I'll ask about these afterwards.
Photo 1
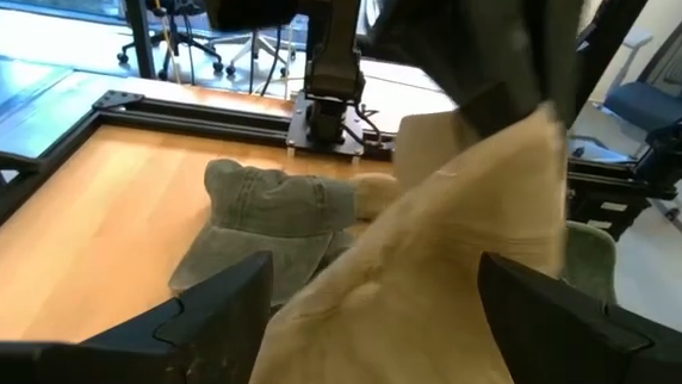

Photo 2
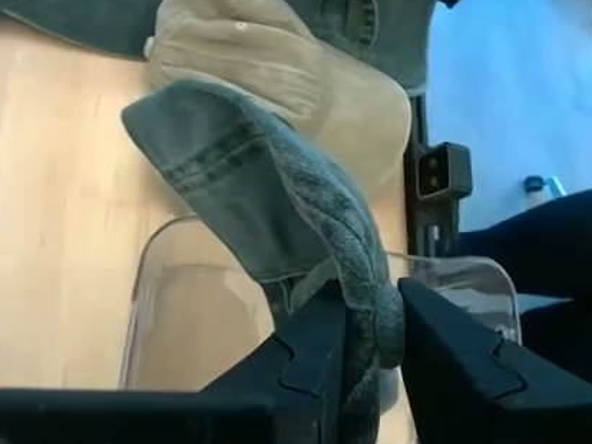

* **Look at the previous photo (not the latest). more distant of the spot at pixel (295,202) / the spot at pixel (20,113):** the spot at pixel (20,113)
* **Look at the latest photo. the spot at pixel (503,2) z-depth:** 73.5 inches
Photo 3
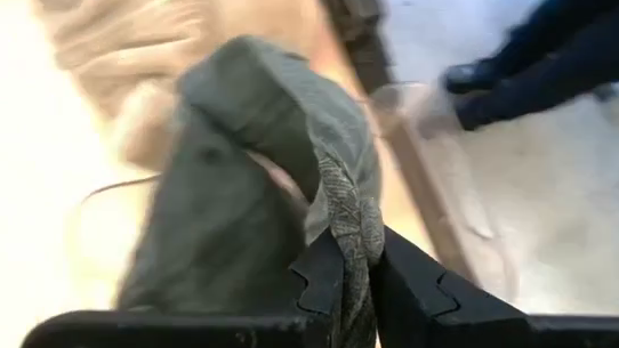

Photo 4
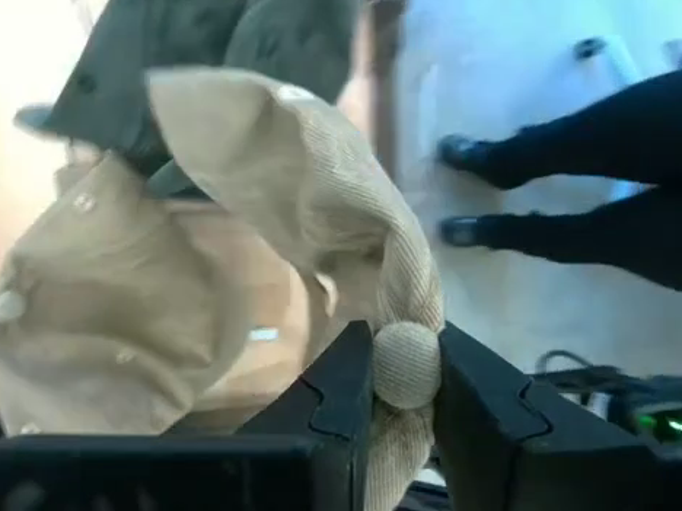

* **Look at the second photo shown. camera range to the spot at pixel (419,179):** 16.9 inches
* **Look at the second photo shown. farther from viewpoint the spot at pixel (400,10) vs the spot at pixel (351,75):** the spot at pixel (400,10)
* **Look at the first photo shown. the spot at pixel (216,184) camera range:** 16.6 inches
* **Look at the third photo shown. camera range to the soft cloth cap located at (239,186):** 5.9 inches
